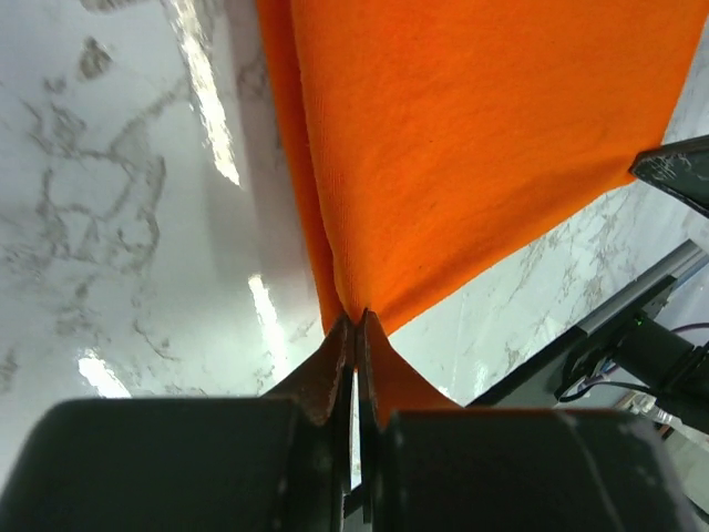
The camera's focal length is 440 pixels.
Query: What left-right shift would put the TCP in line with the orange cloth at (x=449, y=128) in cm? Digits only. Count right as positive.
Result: 3.3
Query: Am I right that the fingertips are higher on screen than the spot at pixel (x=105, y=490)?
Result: yes
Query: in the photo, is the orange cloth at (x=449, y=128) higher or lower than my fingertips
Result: higher
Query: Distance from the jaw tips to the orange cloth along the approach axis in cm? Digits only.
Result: 5.5
